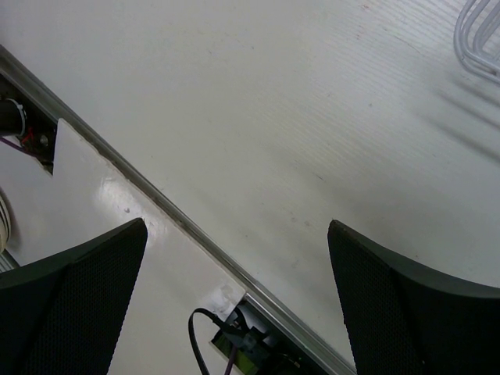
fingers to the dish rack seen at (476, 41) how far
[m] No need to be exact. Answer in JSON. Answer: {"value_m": 0.22}
